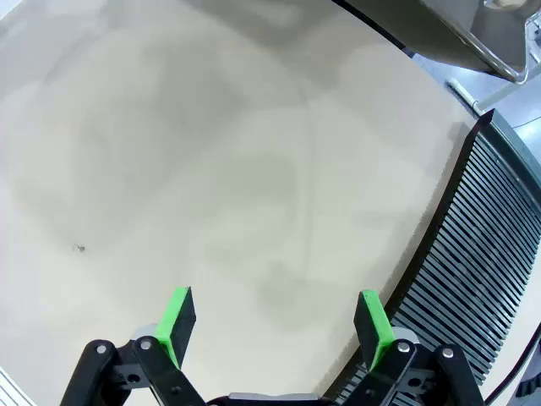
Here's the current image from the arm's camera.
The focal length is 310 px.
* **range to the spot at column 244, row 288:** 258 mm
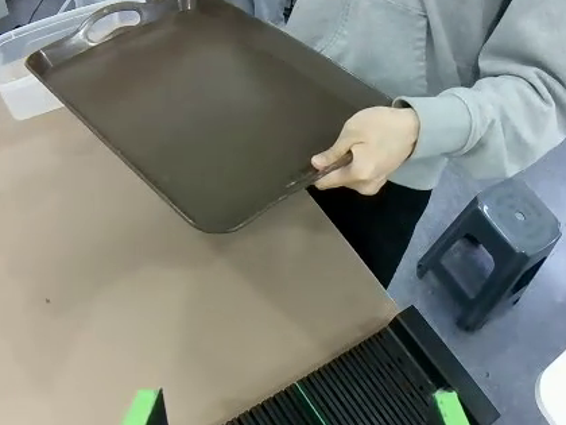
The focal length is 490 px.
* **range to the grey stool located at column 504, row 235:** 1331 mm
